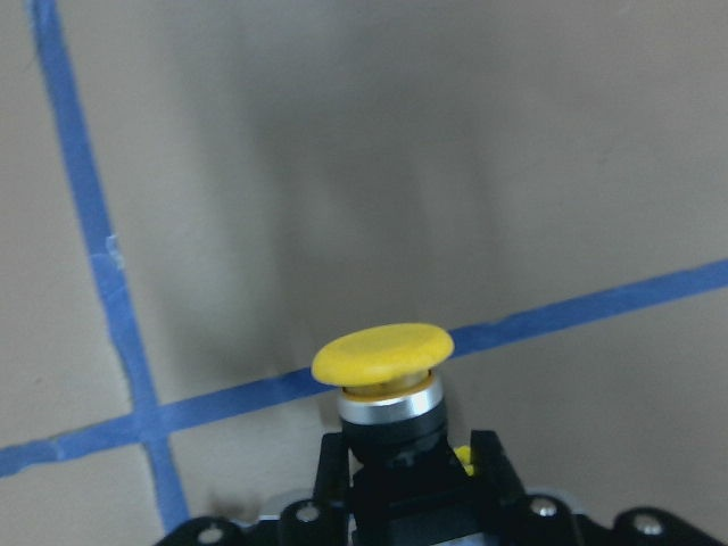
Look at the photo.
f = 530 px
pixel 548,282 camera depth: 19 cm.
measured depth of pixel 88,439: 18 cm.
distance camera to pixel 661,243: 19 cm.
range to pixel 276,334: 18 cm.
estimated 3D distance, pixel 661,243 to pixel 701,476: 9 cm.
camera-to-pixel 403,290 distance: 18 cm.
